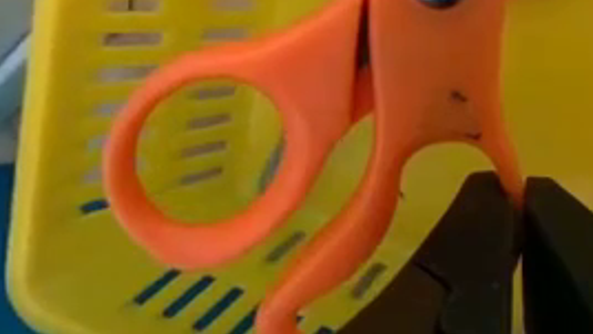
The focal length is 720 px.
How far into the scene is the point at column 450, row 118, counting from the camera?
about 3.6 inches
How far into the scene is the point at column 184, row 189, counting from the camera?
about 7.0 inches
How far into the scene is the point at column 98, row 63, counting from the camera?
about 5.7 inches
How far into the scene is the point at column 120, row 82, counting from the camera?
about 5.9 inches
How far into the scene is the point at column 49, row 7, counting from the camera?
about 5.3 inches
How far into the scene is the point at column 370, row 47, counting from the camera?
about 3.6 inches
